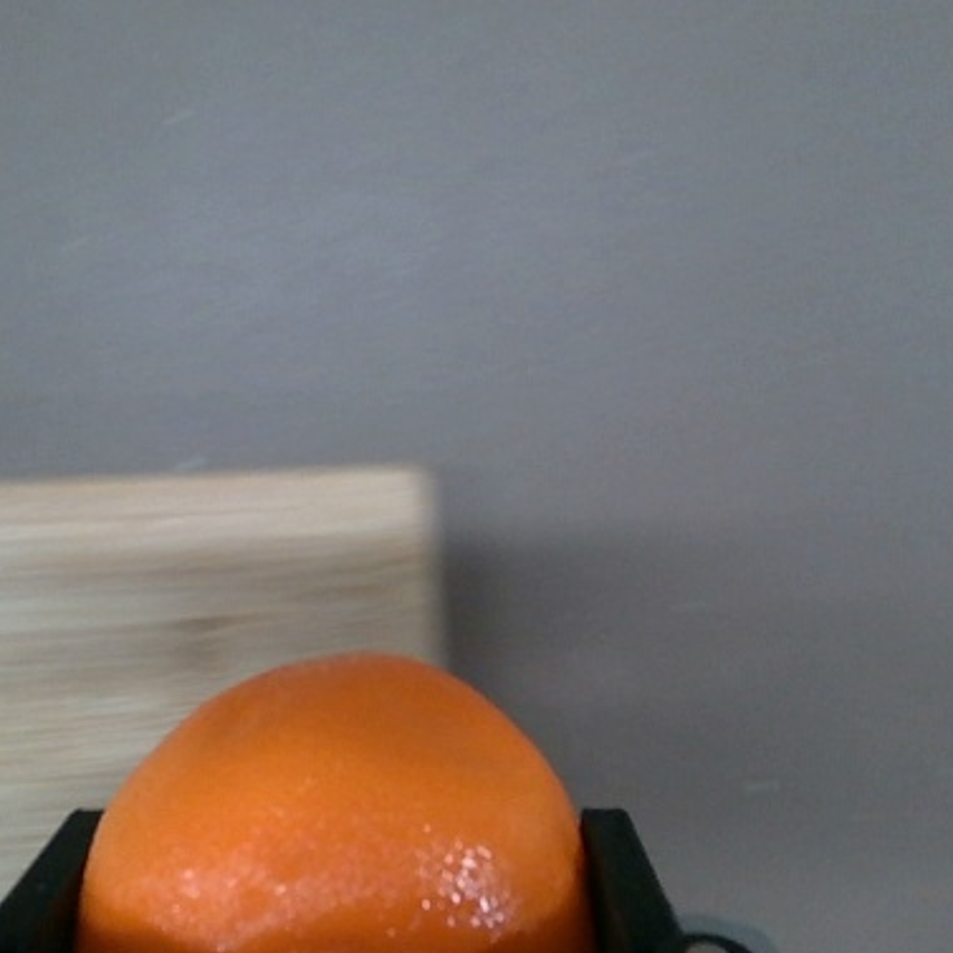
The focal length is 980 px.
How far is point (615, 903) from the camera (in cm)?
12.5
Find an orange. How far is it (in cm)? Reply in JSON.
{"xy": [332, 880], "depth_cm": 12.2}
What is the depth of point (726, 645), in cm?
26.3
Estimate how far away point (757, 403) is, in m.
0.26
